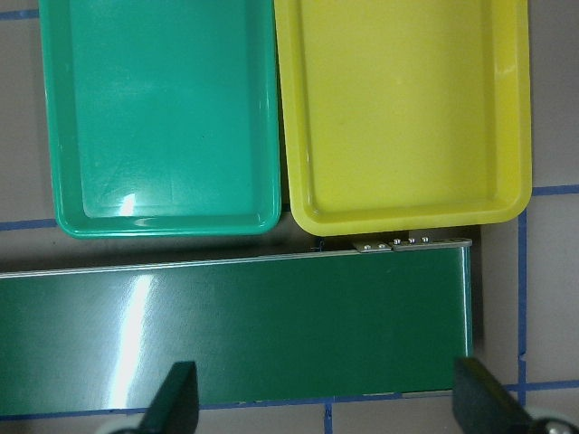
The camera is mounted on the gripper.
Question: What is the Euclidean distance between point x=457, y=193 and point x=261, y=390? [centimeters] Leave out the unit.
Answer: 30.8

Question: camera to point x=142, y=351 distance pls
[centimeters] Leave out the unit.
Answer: 44.1

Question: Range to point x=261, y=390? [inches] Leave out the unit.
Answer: 17.4

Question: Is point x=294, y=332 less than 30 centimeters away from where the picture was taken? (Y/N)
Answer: N

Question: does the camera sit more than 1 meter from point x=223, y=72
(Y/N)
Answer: N

